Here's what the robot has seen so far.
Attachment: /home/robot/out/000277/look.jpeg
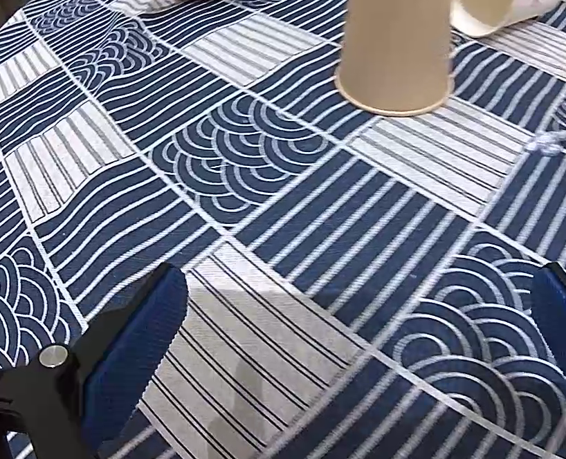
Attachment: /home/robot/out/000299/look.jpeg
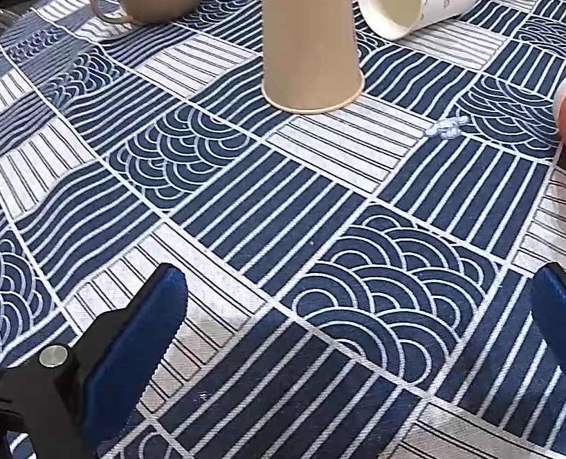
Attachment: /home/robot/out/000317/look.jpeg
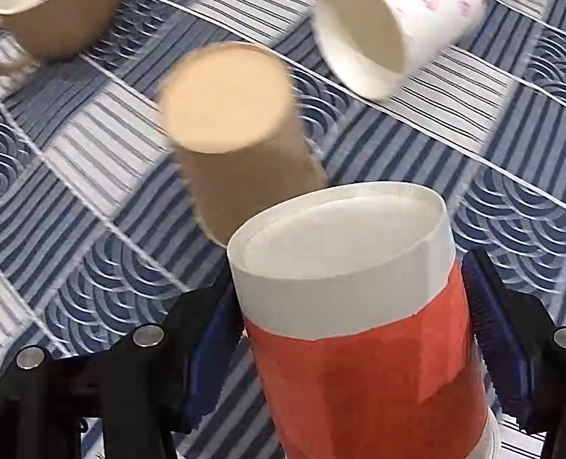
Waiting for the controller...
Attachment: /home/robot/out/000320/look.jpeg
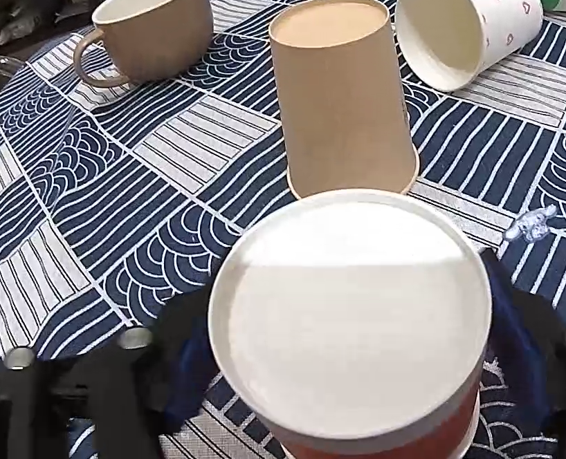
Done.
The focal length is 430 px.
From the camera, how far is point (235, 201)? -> 0.227 m
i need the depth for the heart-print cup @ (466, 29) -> 0.210 m
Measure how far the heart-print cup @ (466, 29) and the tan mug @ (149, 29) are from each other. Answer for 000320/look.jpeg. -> 0.221 m
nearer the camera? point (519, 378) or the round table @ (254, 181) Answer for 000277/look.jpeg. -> point (519, 378)
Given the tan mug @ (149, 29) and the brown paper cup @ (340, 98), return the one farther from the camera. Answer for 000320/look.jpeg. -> the tan mug
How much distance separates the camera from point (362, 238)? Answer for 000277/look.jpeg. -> 0.176 m
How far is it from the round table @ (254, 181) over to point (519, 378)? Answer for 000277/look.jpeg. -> 0.141 m
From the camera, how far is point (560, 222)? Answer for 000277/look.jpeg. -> 0.166 m
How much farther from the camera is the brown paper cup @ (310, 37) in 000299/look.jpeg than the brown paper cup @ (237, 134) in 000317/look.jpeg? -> 0.084 m
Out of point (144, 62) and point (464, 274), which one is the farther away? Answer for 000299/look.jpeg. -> point (144, 62)
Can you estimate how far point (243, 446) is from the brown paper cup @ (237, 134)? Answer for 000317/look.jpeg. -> 0.143 m
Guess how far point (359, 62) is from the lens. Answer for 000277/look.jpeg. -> 0.207 m
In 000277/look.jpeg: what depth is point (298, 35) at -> 0.276 m
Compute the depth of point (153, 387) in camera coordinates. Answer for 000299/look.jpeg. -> 0.165 m
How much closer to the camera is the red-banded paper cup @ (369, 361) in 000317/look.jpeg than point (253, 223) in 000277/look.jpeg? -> 0.103 m
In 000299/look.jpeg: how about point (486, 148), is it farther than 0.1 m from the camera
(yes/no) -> yes
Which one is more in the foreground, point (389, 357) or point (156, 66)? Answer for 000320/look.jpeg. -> point (389, 357)
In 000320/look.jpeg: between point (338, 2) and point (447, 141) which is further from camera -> point (447, 141)
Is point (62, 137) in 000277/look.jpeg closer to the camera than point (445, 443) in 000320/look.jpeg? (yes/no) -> no
